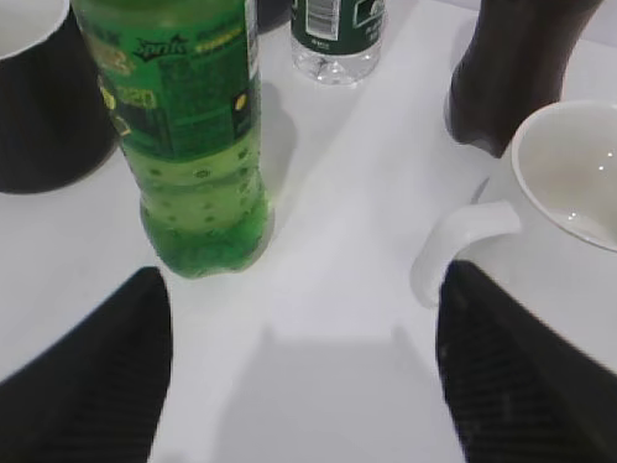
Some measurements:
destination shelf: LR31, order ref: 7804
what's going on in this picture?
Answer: a gripper's two black fingers are over a white table with some bottles, a white mug and a dark cup on it.
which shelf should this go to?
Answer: it should go to shelf LR31.
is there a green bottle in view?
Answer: yes, there is
What's the difference between how far the spot at [589, 61] is and how far the spot at [228, 180] is from the camera? Round it. Don't use digits.
Answer: Fourteen centimetres.
At what distance from the camera does the white mug at [590, 214] appear? Round it. Don't use digits.
Answer: Twenty-eight centimetres.
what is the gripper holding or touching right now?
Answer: nothing, it's empty
Give me the depth of the sprite at [182, 98]. Round it. Don't use digits.
Answer: Nineteen centimetres.
